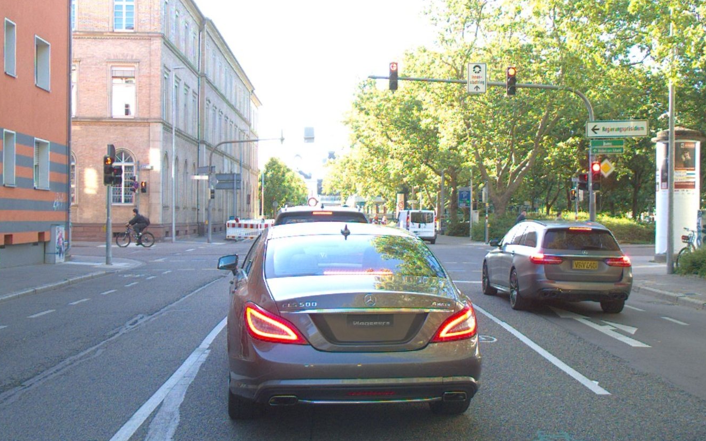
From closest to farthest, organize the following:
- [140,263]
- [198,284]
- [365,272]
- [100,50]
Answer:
[365,272] → [198,284] → [140,263] → [100,50]

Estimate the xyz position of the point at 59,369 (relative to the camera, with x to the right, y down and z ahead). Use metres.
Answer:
(-3.02, 1.46, 8.90)

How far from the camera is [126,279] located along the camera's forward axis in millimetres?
20751

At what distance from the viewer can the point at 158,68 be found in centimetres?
4403

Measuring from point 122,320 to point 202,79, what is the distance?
45201mm

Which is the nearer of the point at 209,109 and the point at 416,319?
the point at 416,319

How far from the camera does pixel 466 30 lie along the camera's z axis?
50.3m

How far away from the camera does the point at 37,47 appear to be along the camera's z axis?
83.1ft

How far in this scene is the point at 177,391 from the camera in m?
7.56

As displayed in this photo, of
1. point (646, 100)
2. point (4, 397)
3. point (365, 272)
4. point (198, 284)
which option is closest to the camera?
point (365, 272)

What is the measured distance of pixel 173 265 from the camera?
26555 millimetres

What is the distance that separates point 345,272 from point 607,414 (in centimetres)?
244

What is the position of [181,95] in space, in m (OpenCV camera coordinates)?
(-9.94, -6.86, 49.94)

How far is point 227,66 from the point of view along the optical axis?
68.8 m

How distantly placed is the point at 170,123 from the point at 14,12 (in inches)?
957

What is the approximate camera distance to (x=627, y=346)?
10620 mm

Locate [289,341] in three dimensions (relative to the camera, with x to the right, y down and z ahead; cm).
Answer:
(-42, 75, 565)

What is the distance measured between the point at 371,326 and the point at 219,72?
60060 mm

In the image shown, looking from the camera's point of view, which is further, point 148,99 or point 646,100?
point 646,100

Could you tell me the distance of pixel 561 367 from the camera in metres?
8.89

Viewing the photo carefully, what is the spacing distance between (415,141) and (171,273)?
44.9 metres

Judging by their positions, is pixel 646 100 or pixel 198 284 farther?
pixel 646 100

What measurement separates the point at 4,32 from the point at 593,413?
19.4 metres
